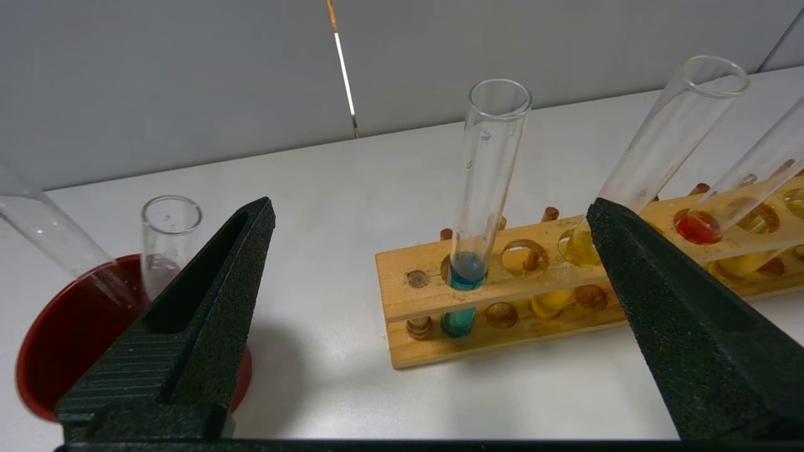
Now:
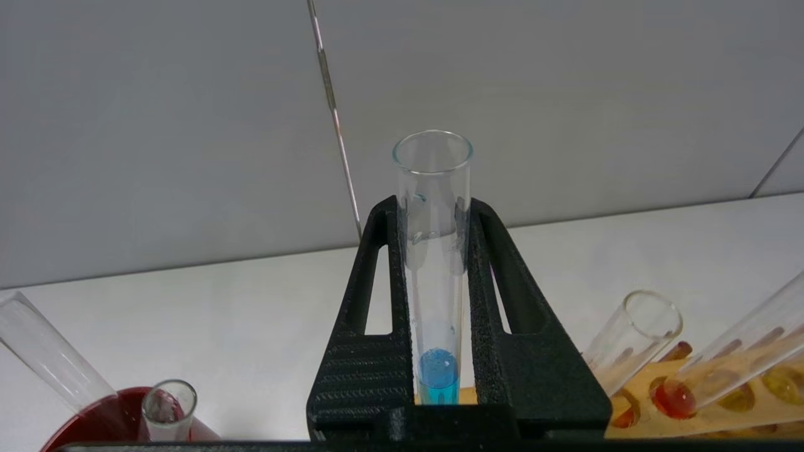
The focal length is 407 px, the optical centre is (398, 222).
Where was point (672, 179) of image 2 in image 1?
[678, 50]
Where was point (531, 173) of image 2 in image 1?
[534, 43]
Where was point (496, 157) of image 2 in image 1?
[497, 23]
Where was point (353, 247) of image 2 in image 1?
[345, 141]
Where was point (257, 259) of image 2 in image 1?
[243, 158]
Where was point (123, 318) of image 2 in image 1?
[102, 223]
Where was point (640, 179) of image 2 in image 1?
[645, 50]
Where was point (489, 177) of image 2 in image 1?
[489, 50]
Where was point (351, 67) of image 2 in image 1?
out of view
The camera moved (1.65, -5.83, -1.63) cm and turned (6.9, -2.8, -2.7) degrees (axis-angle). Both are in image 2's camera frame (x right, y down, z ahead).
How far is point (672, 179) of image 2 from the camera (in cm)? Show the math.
In image 1: (678, 50)
Lens distortion: small
Without the rotation = (678, 50) rotated by (-6.9, 2.8, 2.7) degrees = (703, 114)
Disparity in y = 114 - 179 = -65 px
Pixels from centre = 114 - 222 = -108 px
Depth = (focal length · move down - pixels from centre · move ahead) / disparity = (407 · (-5.83) - (-108) · (-1.63)) / (-65) = (-2372.81 - 176.04) / (-65) = -2548.85 / (-65) = 39.2 cm
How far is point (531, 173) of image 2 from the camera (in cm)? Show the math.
In image 1: (534, 43)
Lens distortion: small
Without the rotation = (534, 43) rotated by (-6.9, 2.8, 2.7) degrees = (557, 103)
Disparity in y = 103 - 173 = -70 px
Pixels from centre = 103 - 222 = -119 px
Depth = (focal length · move down - pixels from centre · move ahead) / disparity = (407 · (-5.83) - (-119) · (-1.63)) / (-70) = (-2372.81 - 193.97) / (-70) = -2566.78 / (-70) = 36.7 cm
